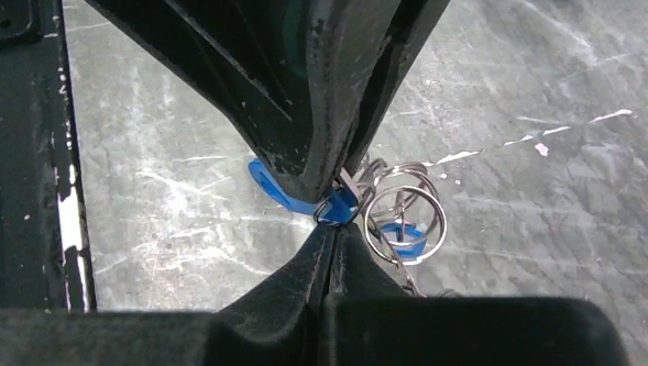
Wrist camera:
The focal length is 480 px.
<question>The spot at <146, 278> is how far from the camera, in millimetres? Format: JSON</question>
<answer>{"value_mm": 254}</answer>
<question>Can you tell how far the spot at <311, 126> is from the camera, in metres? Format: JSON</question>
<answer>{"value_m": 0.089}</answer>
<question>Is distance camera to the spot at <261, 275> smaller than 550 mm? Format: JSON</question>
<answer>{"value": true}</answer>
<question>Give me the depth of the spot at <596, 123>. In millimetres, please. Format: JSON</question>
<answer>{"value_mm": 269}</answer>
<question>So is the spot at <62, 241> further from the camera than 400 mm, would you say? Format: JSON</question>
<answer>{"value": false}</answer>
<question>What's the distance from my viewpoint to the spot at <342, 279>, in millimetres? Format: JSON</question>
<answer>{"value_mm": 95}</answer>
